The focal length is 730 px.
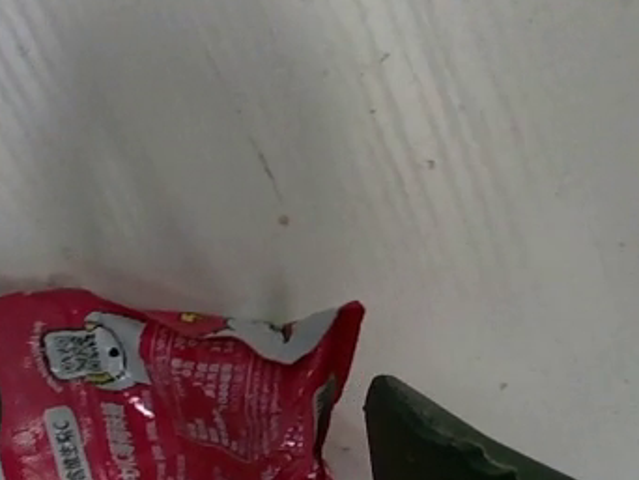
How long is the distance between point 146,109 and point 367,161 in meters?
0.05

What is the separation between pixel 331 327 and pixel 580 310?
6.9cm

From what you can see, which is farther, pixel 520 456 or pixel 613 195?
pixel 613 195

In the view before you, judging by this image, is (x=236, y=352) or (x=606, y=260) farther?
(x=606, y=260)

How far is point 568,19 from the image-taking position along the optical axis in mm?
163

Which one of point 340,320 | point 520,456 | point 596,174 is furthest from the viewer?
point 596,174

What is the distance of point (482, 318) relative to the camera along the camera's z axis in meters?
0.19

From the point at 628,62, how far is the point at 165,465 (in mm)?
138

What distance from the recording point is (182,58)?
156 millimetres

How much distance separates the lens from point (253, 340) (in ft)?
0.53

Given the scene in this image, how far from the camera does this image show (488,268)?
7.13 inches

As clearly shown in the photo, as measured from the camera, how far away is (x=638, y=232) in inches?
7.17

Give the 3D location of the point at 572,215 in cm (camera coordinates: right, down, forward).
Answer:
(5.7, -0.5, 17.9)

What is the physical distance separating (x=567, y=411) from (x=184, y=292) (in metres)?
0.10

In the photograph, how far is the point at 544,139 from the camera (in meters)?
0.17

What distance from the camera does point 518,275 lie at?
0.18 meters

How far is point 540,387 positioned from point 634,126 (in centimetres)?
6.7

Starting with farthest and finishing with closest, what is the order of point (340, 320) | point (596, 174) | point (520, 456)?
point (596, 174)
point (340, 320)
point (520, 456)

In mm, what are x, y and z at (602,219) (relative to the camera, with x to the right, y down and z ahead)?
(64, -4, 180)

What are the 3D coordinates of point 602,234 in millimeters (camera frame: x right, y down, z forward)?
(65, -1, 181)

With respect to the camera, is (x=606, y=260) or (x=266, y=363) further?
(x=606, y=260)

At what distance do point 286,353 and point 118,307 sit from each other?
1.69 inches

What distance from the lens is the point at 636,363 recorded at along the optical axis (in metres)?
0.20
